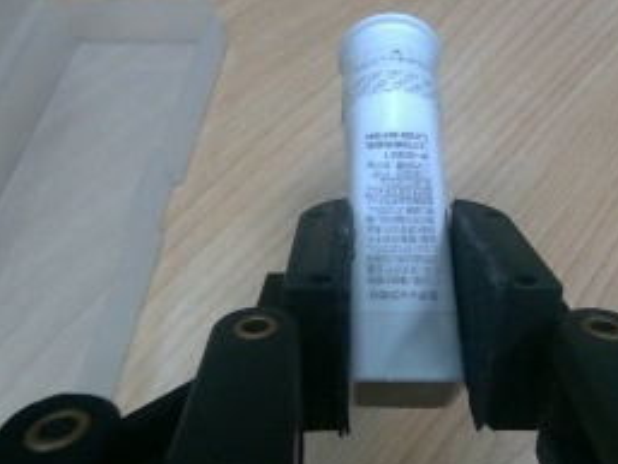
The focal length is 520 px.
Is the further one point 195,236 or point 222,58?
point 222,58

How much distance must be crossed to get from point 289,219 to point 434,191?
0.078m

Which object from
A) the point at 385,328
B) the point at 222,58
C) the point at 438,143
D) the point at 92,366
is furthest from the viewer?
the point at 222,58

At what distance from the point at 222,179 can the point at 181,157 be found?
0.019m

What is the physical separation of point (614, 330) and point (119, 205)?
0.533 ft

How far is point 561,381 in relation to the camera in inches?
2.68

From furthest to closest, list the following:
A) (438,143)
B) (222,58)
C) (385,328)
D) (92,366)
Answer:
(222,58) → (92,366) → (438,143) → (385,328)

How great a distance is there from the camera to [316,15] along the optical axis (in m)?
0.222

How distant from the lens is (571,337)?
0.068m

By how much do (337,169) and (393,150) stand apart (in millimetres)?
74

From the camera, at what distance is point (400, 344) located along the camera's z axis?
0.089m

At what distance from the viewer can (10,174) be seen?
0.664ft

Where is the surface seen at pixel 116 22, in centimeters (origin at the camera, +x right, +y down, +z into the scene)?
(-8.4, -9.2, 23.5)

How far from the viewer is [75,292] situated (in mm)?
175

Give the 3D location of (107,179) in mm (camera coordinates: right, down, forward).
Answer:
(-72, -19, 195)

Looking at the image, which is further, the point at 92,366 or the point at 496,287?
the point at 92,366

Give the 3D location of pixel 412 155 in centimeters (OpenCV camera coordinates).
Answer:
(2.2, -1.6, 10.9)

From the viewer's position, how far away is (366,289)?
9.4 cm

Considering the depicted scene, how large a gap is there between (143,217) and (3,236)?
1.95 inches

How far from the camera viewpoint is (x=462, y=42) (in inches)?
8.01

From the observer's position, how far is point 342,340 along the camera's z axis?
0.268ft

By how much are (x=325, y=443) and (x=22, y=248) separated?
0.402 feet

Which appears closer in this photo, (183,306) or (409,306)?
(409,306)
